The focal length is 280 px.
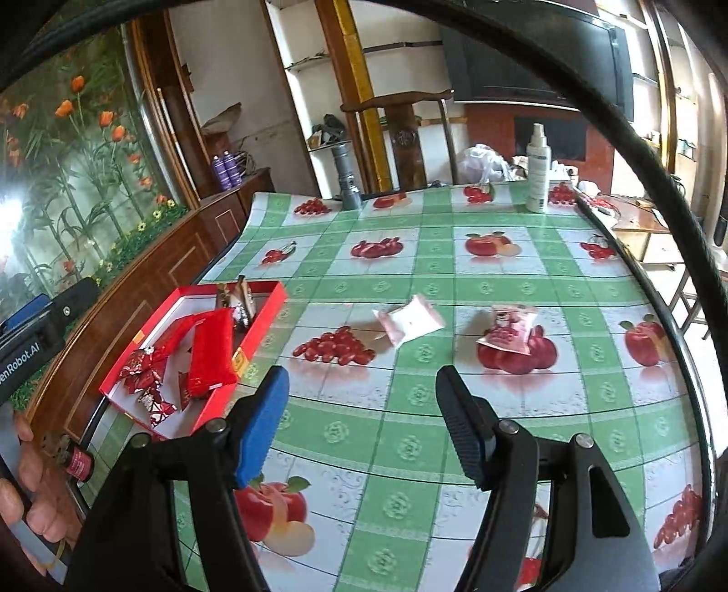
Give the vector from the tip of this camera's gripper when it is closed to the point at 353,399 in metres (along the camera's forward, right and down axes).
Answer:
(0.124, -0.008, 0.056)

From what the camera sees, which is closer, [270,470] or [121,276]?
[270,470]

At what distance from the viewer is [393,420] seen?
0.228 m

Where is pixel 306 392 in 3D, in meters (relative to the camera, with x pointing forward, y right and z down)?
(0.269, -0.055, 0.092)

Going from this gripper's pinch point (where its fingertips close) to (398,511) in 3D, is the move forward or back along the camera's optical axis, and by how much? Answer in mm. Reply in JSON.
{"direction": "forward", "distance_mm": 35}

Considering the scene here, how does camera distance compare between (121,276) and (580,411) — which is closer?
(580,411)

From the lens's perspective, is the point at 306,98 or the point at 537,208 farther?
the point at 306,98

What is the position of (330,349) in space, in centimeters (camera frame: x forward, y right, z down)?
(30.6, -3.3, 5.4)

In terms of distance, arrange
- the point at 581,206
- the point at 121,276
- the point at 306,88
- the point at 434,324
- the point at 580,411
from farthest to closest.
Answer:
the point at 306,88 > the point at 121,276 > the point at 581,206 > the point at 434,324 > the point at 580,411

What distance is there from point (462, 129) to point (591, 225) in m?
1.208

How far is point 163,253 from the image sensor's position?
1.042 meters

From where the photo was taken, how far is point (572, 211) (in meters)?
0.424

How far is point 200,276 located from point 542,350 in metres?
0.607

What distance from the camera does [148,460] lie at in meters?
0.054

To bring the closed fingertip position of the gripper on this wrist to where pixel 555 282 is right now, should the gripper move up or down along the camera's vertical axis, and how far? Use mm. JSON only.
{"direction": "up", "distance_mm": 61}

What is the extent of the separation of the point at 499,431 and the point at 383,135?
158.0cm

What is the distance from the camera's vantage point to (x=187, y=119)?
1.121m

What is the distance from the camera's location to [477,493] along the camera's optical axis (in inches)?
6.29

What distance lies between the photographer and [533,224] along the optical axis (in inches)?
16.35

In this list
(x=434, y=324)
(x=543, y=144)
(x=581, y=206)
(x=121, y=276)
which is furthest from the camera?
(x=121, y=276)

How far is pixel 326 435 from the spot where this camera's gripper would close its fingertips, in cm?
13.3

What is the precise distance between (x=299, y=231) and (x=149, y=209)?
1.032 metres

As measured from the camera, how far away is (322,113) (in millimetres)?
1307

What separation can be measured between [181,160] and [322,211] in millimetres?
1108

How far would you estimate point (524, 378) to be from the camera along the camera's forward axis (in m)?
0.222

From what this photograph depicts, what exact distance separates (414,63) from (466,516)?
5.552ft

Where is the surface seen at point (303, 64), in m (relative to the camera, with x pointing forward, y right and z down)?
(1.065, -0.301, -1.249)
